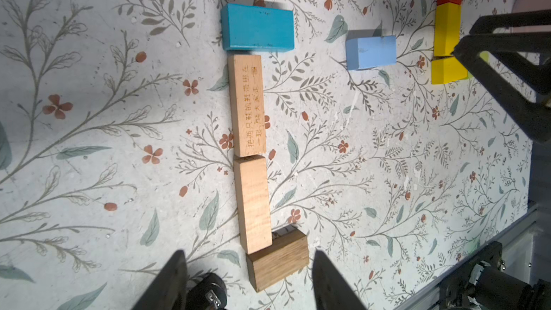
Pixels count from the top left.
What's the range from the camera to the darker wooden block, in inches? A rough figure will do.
The depth of the darker wooden block is 8 inches.

